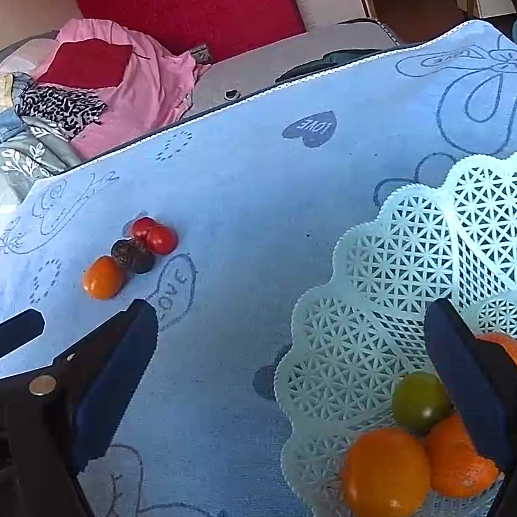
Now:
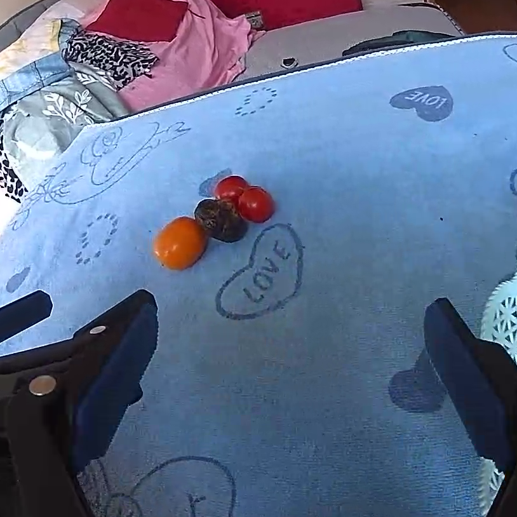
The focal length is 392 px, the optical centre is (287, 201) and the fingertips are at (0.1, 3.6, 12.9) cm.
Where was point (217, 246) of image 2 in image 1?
[133, 277]
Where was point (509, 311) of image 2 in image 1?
[327, 310]
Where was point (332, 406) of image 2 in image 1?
[213, 399]
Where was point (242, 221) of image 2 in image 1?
[151, 255]
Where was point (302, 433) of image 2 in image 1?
[191, 421]
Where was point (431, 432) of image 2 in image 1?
[282, 416]
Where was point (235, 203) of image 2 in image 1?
[143, 241]
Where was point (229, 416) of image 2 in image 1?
[139, 411]
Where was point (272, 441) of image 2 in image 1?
[169, 428]
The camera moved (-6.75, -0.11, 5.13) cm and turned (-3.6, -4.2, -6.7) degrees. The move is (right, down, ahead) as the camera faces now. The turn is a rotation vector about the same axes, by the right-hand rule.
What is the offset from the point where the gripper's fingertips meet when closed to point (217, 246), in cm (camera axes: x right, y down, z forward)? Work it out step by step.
Match in image 1: (133, 277)
Lens distortion: too large to triangulate
Depth by eye ≈ 29.5 cm
Right of the camera = (x - centre x) × depth / focal length = (217 - 287) × 29.5 / 392 = -5.3 cm
Down from the camera = (y - centre y) × depth / focal length = (246 - 201) × 29.5 / 392 = 3.4 cm
From the fingertips = (right, down, depth) - fingertips = (-5.3, 3.4, 29.5) - (0.1, 3.6, 12.9) = (-5.4, -0.2, 16.6) cm
Would the fingertips close on that exact spot? no
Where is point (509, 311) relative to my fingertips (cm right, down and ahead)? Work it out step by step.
Match in image 1: (327, 310)
Lens distortion: too large to triangulate
Depth by eye ≈ 14.4 cm
Right of the camera ≈ 9.6 cm
Down from the camera ≈ 4.7 cm
From the fingertips = (right, down, depth) - fingertips = (9.6, 4.7, 14.4) - (0.1, 3.6, 12.9) = (9.5, 1.1, 1.5) cm
Would the fingertips close on that exact spot? no
